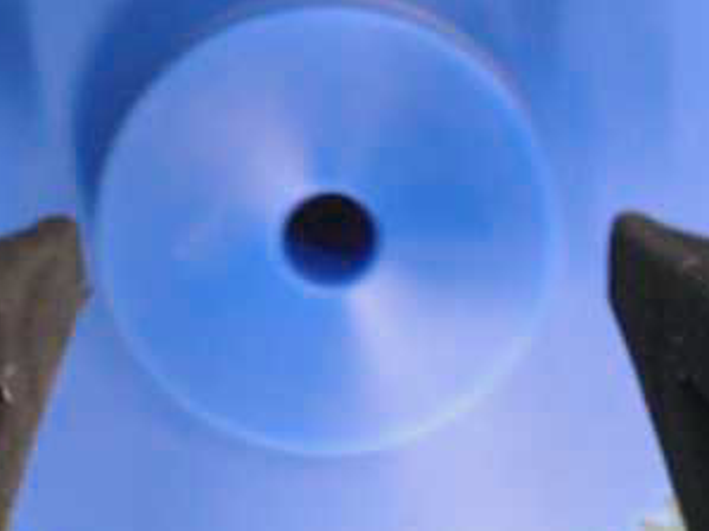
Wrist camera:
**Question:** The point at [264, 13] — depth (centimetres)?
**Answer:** 19.3 centimetres

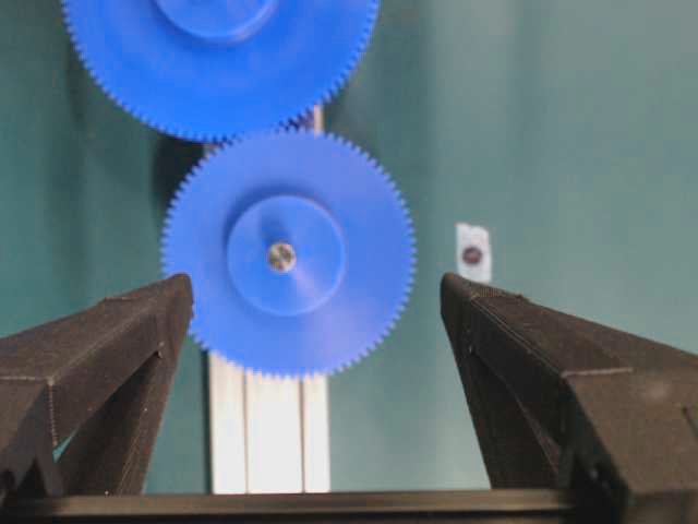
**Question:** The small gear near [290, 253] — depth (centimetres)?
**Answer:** 32.3 centimetres

